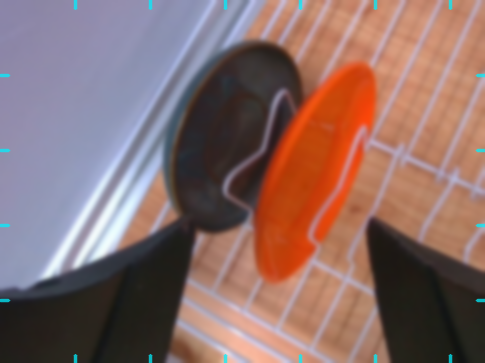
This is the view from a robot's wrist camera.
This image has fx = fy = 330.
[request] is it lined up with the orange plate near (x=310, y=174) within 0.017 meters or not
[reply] No.
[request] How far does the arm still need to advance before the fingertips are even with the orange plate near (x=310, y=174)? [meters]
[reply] About 0.060 meters.
